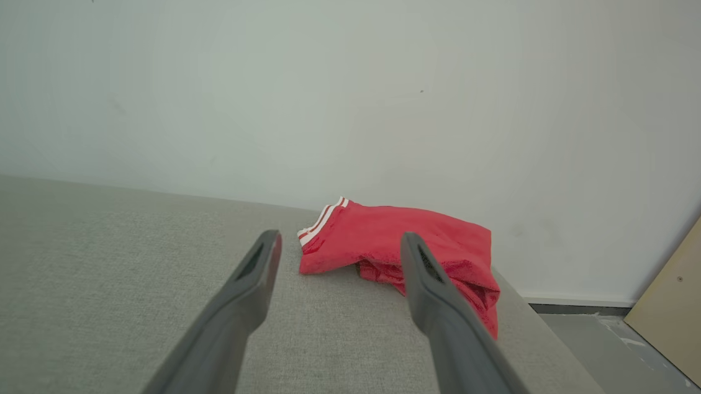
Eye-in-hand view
Input: Tell me how far into the scene the spot at pixel (83, 314) sits, measured from the camera. Report lengths in cm. Tell me briefly.
Output: Maybe 22.5 centimetres.
Input: From the viewpoint of this shot, is the spot at pixel (538, 199) under 110 centimetres away?
Output: yep
Input: What's the z-distance of the spot at pixel (486, 30) from the camera in cm? Answer in a sentence.
Output: The spot at pixel (486, 30) sits about 61.3 centimetres away.
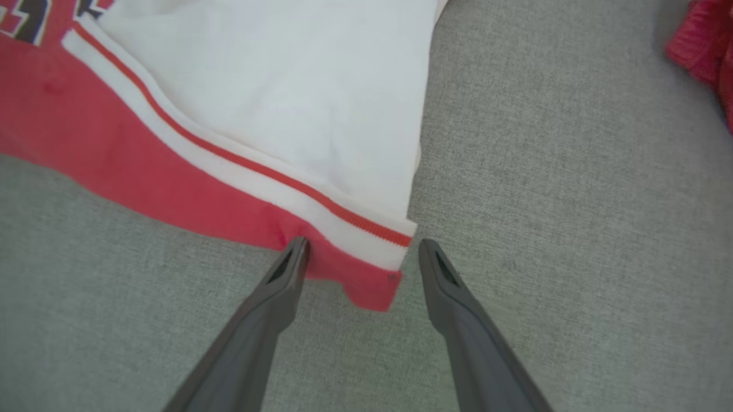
Input: Tell me how far into the scene the spot at pixel (665, 66) sits, measured from the camera. Report lengths in cm. Tell me briefly.
Output: Maybe 14.7 centimetres.
Input: From the viewpoint of this shot, is the spot at pixel (609, 372) under 5.4 centimetres away?
Output: nope
Input: What's the z-distance of the spot at pixel (118, 206) from the camera in cm? Answer in a sentence.
Output: The spot at pixel (118, 206) sits about 13.7 centimetres away.
